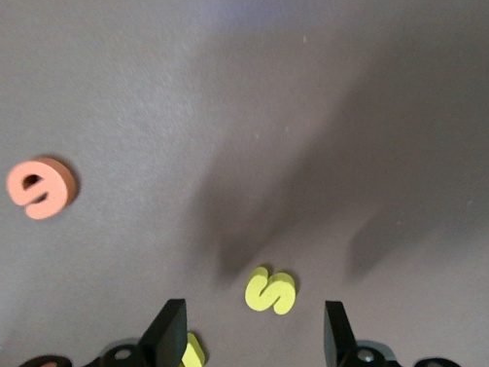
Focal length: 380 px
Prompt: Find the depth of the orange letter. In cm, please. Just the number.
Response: 16.4

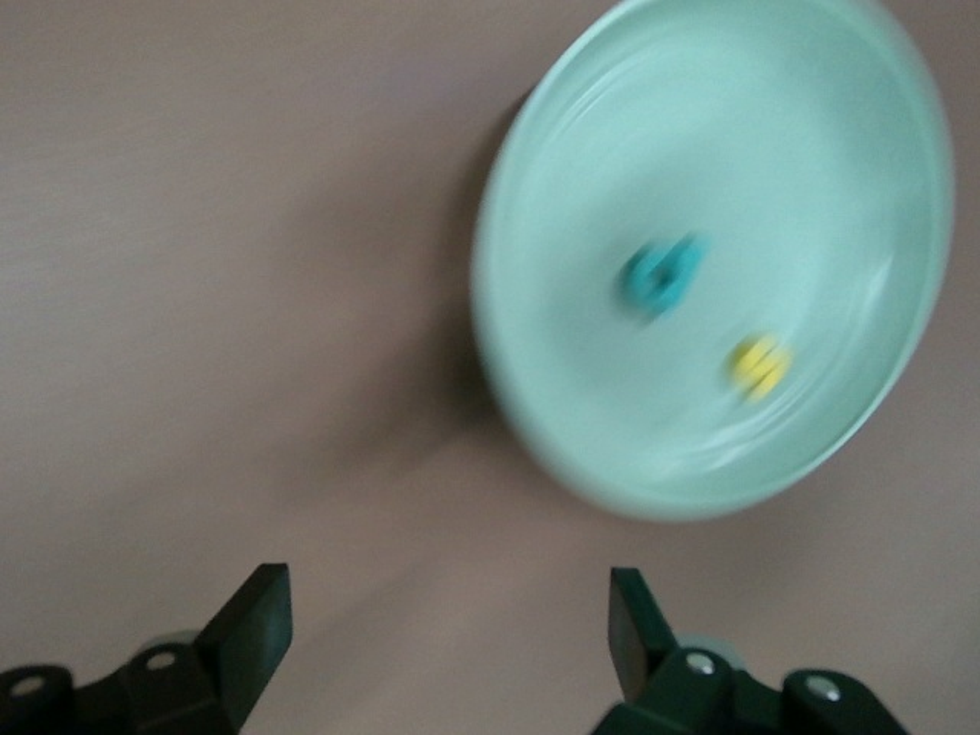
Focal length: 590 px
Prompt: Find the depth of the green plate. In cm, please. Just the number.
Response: 23.1

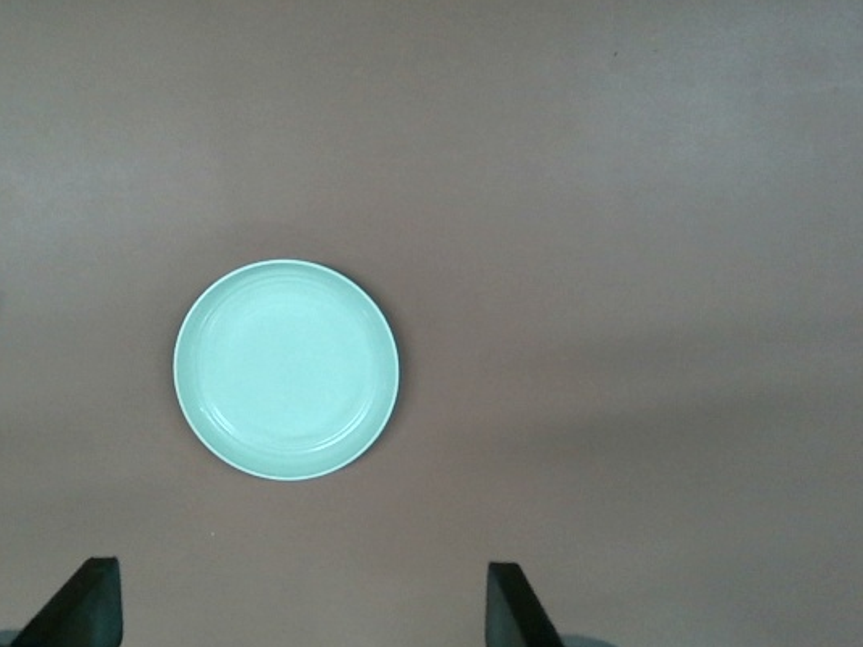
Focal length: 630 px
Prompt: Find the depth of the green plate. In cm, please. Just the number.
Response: 56.9

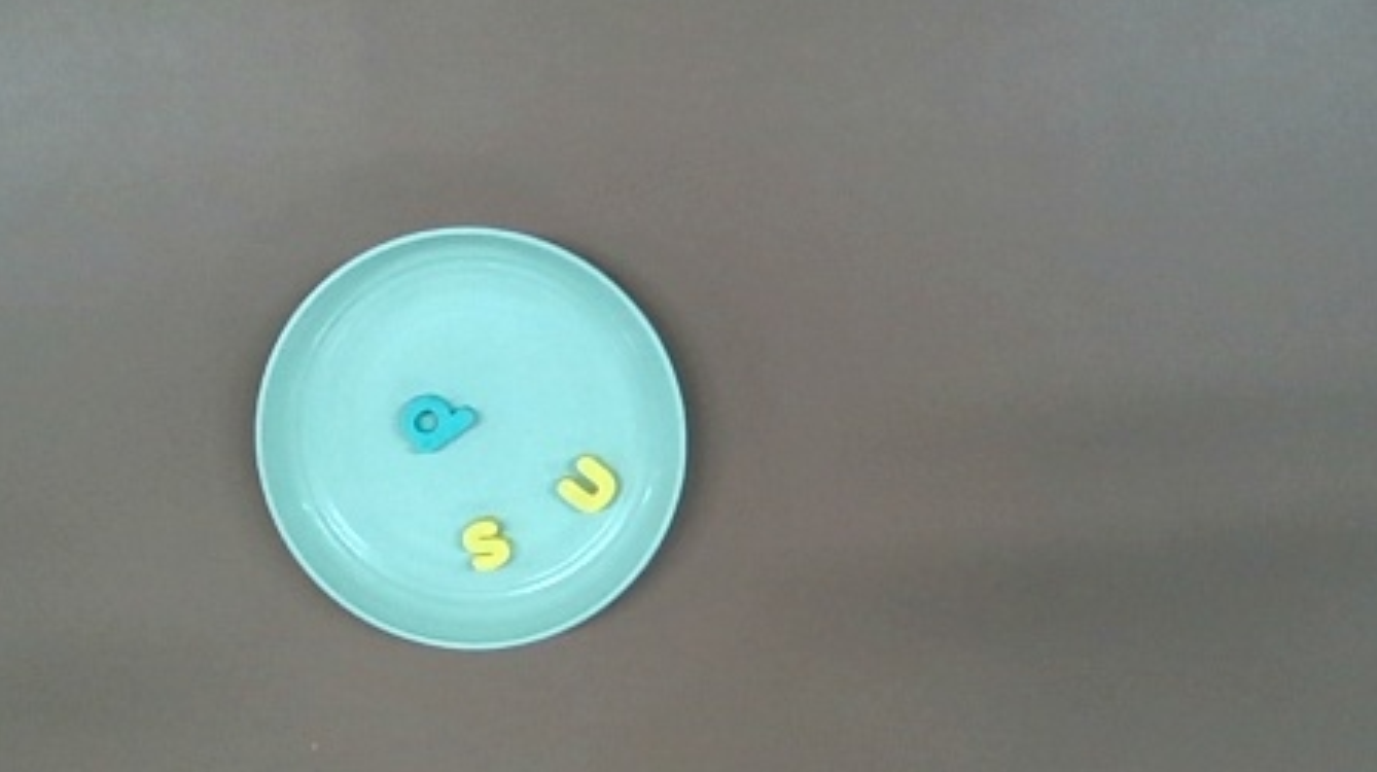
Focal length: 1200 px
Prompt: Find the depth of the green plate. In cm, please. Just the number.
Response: 57.4

